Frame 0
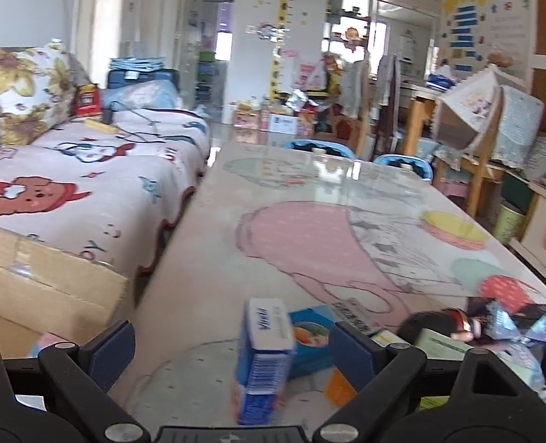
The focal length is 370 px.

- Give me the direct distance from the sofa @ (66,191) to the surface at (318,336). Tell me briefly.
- Somewhere around 2.2 feet.
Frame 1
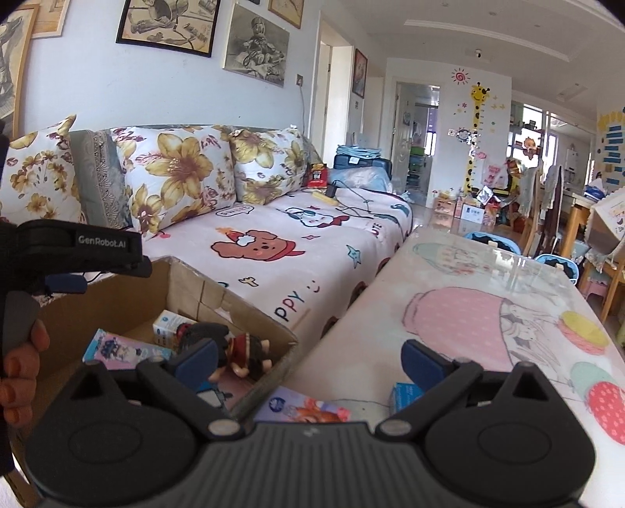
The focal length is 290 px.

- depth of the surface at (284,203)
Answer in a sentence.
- I'd say 4.3 feet.
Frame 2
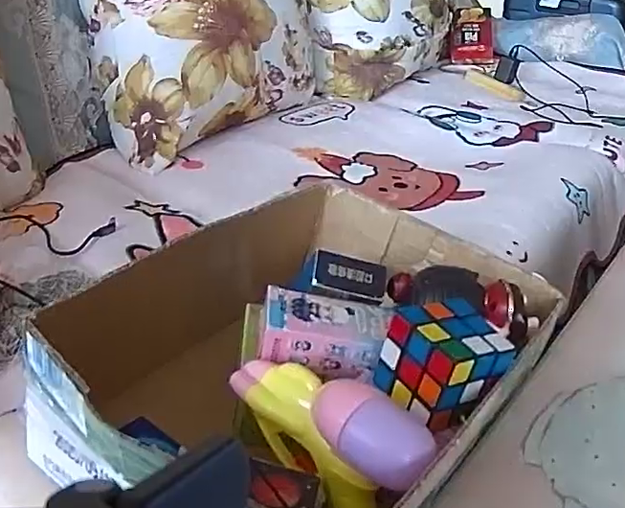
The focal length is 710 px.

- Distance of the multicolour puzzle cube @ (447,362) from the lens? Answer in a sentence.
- That's 1.1 feet.
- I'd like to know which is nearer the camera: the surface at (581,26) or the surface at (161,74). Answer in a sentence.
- That's the surface at (161,74).
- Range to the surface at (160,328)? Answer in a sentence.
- It's 1.4 feet away.
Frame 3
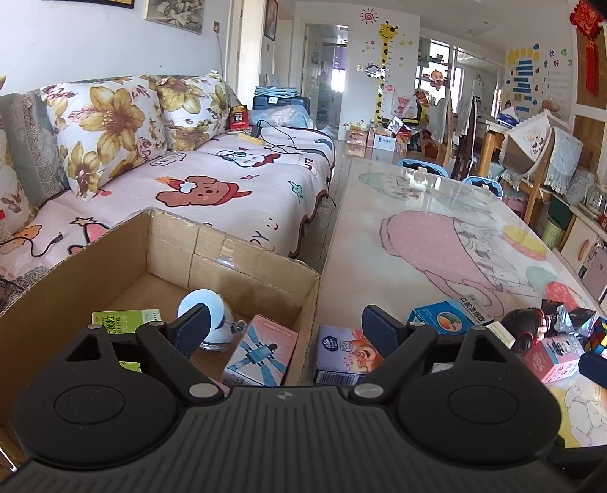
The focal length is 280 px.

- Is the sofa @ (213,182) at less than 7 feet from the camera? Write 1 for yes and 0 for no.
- 1
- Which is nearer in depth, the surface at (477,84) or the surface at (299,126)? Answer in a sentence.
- The surface at (299,126) is closer.
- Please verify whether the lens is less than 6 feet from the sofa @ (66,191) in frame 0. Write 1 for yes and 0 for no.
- 1
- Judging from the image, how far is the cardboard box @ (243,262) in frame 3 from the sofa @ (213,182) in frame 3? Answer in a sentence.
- That's roughly 2.1 feet.
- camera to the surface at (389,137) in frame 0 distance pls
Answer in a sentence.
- I'd estimate 7.0 feet.
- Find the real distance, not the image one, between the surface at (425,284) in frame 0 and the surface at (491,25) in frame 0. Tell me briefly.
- Roughly 8.8 feet in a straight line.
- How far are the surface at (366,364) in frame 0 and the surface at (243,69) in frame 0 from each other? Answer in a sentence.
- I'd say 13.4 feet.
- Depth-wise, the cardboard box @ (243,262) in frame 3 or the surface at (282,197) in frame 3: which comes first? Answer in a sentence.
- That would be the cardboard box @ (243,262) in frame 3.
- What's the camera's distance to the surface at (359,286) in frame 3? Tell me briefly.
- Approximately 1.0 feet.
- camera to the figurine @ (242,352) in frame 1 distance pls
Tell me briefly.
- Maybe 0.8 feet.
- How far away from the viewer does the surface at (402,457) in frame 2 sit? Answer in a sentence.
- The camera is 1.0 feet from the surface at (402,457) in frame 2.
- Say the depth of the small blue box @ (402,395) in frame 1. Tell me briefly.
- 0.8 feet, roughly.
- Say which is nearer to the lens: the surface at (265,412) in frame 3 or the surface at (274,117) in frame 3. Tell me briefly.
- The surface at (265,412) in frame 3, I think.
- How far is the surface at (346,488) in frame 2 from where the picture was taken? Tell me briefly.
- 1.1 feet.
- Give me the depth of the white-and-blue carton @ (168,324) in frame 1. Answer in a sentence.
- The camera is 1.0 feet from the white-and-blue carton @ (168,324) in frame 1.
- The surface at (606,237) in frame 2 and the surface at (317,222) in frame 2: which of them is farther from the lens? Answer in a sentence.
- I think the surface at (606,237) in frame 2.
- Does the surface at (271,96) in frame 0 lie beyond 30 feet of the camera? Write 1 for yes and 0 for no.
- 0
